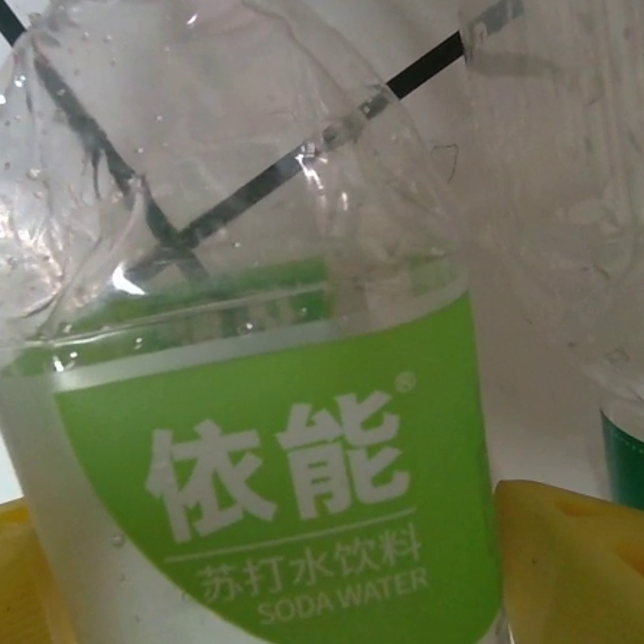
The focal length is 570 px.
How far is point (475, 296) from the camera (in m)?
0.111
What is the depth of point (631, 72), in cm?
10.2
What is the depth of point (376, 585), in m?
0.060
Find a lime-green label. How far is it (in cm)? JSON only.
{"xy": [305, 485], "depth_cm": 5.7}
